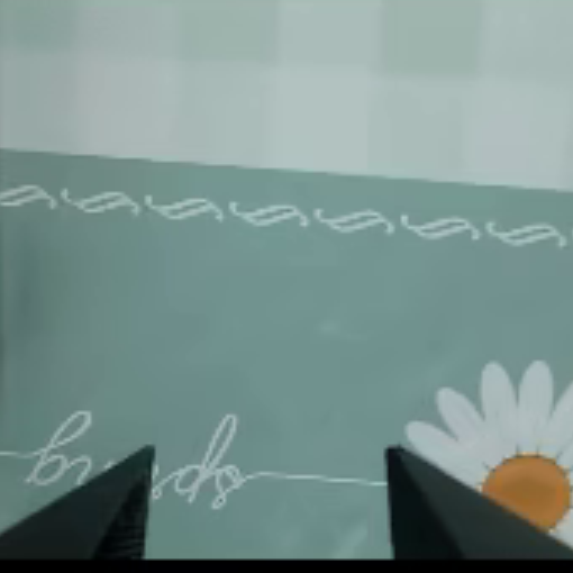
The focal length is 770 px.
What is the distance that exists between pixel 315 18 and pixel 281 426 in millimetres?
172

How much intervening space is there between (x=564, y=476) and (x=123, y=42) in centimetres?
26.4

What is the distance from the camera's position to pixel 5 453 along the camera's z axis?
0.35 m

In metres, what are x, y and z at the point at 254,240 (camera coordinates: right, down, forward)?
(-0.014, -0.019, 0.330)

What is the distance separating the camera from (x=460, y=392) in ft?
1.10

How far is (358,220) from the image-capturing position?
12.93 inches

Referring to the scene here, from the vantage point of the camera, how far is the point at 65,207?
0.33 metres

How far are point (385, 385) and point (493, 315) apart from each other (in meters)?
0.06

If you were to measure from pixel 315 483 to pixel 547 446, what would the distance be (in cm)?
10.3

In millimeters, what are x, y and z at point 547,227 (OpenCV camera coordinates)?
(109, -25, 328)

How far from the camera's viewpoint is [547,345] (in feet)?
1.09

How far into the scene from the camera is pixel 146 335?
1.106ft

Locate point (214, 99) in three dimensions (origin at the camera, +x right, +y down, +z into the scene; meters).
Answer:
(-0.030, -0.077, 0.322)

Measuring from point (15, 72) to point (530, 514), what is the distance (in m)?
0.29

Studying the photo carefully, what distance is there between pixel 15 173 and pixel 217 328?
10.8 centimetres

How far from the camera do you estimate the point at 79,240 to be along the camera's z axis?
332 mm

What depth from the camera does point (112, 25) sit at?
1.043 ft

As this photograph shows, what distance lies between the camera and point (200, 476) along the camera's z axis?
346 mm
